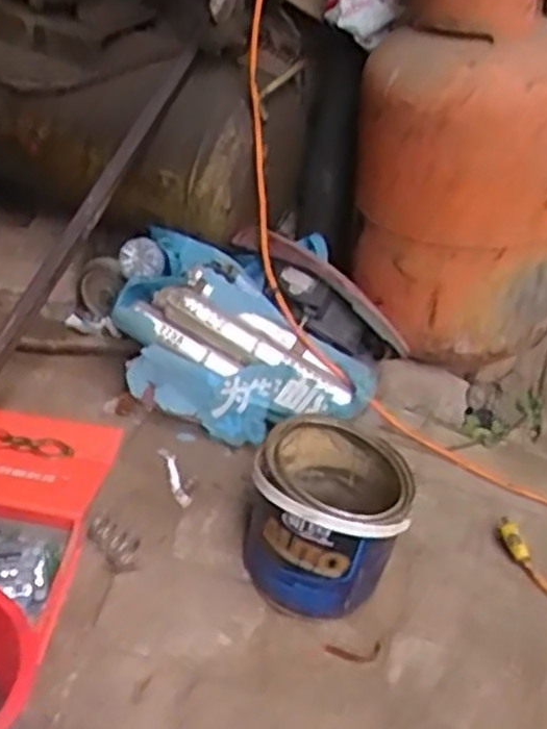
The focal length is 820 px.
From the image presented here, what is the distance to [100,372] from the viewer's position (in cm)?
113.7

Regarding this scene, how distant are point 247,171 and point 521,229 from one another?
383mm

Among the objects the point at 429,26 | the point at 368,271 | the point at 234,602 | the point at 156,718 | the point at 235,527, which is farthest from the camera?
the point at 368,271

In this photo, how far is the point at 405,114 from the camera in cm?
102.3

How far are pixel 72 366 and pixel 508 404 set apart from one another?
62.7cm

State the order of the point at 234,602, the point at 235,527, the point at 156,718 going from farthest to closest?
the point at 235,527 > the point at 234,602 > the point at 156,718

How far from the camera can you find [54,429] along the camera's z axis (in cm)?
104.8

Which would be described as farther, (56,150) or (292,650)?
(56,150)

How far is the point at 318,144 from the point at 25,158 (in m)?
0.488

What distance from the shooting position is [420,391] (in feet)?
3.880

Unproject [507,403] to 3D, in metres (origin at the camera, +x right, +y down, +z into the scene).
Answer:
(0.336, 0.056, 1.207)

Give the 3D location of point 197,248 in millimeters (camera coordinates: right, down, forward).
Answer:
(-108, -165, 1162)

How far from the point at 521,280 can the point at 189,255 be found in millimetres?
453

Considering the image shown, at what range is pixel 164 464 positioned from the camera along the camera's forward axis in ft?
3.411

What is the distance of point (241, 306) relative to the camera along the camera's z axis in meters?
1.099

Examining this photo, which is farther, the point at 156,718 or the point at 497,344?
the point at 497,344

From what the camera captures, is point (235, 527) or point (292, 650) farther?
point (235, 527)

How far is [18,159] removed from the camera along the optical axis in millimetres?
1283

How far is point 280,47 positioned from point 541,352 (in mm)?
599

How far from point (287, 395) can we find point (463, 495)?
248 millimetres

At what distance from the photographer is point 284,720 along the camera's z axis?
0.778 meters

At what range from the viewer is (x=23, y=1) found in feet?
3.763

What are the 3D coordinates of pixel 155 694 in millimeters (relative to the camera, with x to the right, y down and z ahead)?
(-114, 317, 795)
